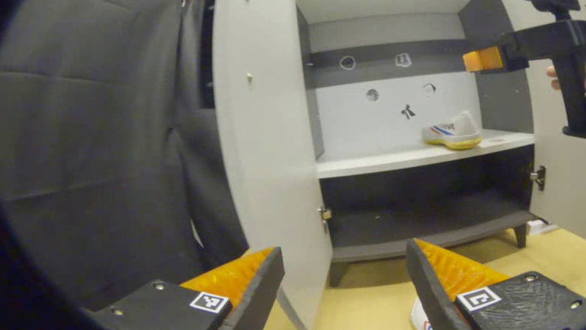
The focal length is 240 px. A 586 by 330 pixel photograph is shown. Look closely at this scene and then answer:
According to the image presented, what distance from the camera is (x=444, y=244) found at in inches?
14.44

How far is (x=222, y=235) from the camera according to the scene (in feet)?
3.99

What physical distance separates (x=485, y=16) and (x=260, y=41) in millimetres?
607

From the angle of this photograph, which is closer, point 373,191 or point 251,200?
point 251,200

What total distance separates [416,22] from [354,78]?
0.31 meters

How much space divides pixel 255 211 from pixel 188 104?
1085 mm

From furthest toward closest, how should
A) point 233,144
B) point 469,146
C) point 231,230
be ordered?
point 231,230 > point 469,146 > point 233,144

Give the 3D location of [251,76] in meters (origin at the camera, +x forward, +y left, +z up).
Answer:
(0.239, 0.048, 0.105)

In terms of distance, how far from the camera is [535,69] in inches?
9.92

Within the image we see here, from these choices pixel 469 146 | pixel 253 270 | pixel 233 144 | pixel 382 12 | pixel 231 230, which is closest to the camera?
pixel 253 270

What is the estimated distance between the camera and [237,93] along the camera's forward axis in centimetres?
21.1

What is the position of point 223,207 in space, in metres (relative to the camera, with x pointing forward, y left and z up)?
(1.186, 0.362, -0.254)

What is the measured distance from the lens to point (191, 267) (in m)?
0.94

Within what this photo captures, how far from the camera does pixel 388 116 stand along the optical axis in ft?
2.15

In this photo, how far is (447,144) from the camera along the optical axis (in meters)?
0.39

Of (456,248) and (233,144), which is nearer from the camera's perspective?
(233,144)

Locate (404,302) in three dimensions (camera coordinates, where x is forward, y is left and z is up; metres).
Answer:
(0.355, -0.188, -0.315)

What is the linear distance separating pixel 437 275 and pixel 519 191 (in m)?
0.53

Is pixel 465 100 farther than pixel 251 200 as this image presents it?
Yes

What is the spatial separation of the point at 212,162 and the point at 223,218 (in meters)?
0.33

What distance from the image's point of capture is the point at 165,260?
822 millimetres

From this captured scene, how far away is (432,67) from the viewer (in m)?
0.58

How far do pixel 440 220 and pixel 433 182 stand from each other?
0.19 metres
